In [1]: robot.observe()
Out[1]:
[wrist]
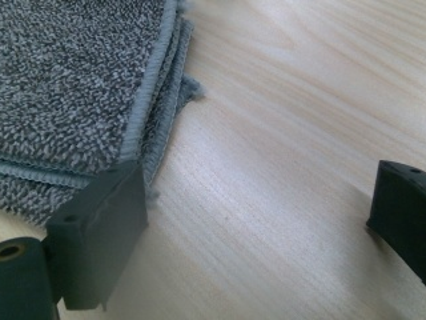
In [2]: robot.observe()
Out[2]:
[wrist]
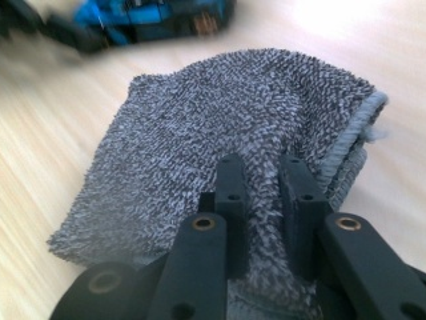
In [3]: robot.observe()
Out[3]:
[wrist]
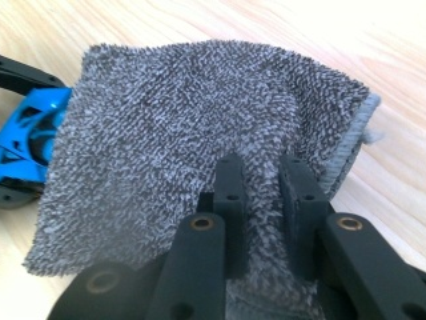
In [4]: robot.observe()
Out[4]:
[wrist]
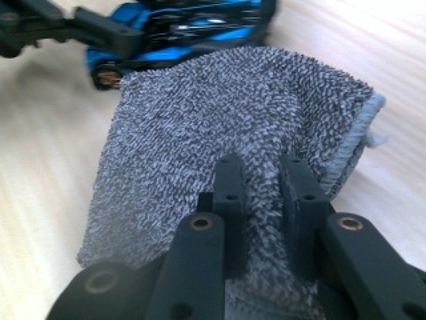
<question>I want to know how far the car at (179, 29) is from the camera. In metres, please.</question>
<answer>Approximately 0.186m.</answer>
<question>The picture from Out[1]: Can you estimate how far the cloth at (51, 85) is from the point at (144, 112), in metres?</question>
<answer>It comes to 0.037m.</answer>
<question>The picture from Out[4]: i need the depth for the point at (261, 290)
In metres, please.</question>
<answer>0.070m from the camera.</answer>
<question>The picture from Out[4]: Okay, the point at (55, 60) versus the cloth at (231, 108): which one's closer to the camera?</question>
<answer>The cloth at (231, 108) is closer.</answer>
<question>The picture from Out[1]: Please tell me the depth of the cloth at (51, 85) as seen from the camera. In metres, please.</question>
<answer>About 0.107m.</answer>
